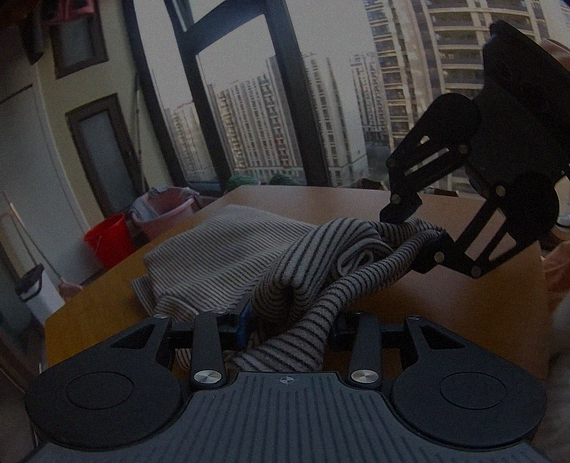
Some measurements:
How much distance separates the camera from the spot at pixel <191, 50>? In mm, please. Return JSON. {"estimate_mm": 1145}
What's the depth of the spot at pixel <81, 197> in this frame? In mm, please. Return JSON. {"estimate_mm": 1467}
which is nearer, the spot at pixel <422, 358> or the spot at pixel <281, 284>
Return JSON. {"estimate": "spot at pixel <422, 358>"}
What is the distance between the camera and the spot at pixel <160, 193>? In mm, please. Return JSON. {"estimate_mm": 1696}
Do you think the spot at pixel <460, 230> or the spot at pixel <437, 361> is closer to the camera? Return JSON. {"estimate": "spot at pixel <437, 361>"}
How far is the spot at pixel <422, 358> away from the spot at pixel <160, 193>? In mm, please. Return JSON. {"estimate_mm": 1896}
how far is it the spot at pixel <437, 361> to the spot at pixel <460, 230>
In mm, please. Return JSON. {"estimate_mm": 266}
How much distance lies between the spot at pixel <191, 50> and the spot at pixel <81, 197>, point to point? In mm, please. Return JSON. {"estimate_mm": 1244}
